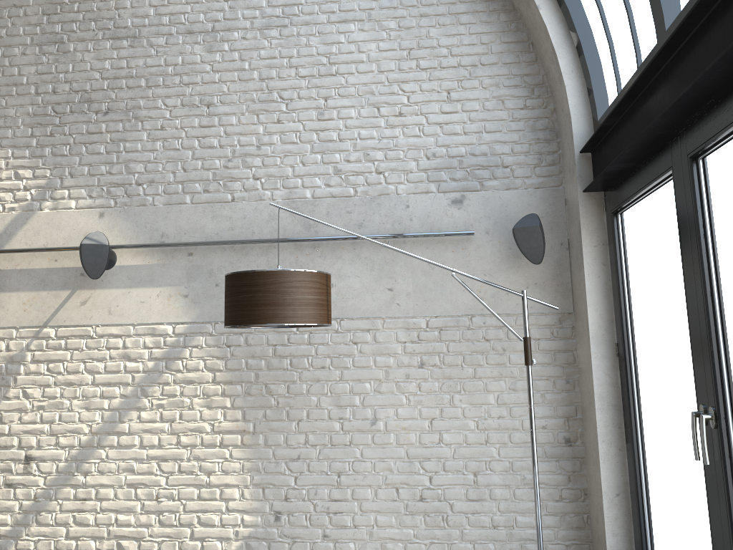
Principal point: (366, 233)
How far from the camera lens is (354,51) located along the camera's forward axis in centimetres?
430

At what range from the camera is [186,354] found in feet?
13.3

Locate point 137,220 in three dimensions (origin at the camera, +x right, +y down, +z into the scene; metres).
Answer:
(-1.54, -0.09, 4.25)

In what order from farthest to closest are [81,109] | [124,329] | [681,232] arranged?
[81,109] > [124,329] > [681,232]

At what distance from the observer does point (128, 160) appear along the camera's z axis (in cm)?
434

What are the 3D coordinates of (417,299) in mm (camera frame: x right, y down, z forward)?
(321, 414, 3978)

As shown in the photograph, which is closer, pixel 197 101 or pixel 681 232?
pixel 681 232

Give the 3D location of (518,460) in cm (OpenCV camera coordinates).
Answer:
(90, 135, 376)

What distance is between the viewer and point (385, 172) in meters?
4.14

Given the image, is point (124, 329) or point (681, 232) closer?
point (681, 232)

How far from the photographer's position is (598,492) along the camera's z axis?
3.45 meters

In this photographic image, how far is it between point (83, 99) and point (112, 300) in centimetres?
144

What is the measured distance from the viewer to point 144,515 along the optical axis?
3.93 m

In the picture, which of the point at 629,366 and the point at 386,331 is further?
the point at 386,331

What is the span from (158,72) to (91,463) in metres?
2.63

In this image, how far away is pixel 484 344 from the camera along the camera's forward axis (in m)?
3.89

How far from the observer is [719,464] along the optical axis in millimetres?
2261

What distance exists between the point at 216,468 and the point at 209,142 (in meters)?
2.11

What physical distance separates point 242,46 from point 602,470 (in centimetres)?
347

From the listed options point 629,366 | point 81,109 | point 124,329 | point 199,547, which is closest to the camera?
point 629,366

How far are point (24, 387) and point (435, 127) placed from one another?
318 cm

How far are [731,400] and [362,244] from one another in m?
2.31

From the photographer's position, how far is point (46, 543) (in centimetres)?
396
